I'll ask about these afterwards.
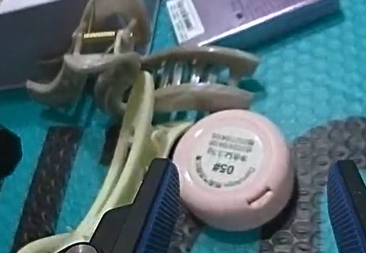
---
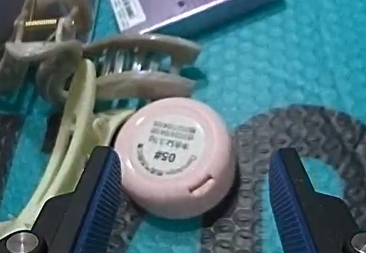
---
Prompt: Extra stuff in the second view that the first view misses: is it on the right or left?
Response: Right.

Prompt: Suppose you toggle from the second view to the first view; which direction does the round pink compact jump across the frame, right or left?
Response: Right.

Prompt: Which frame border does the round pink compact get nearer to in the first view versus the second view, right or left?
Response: Right.

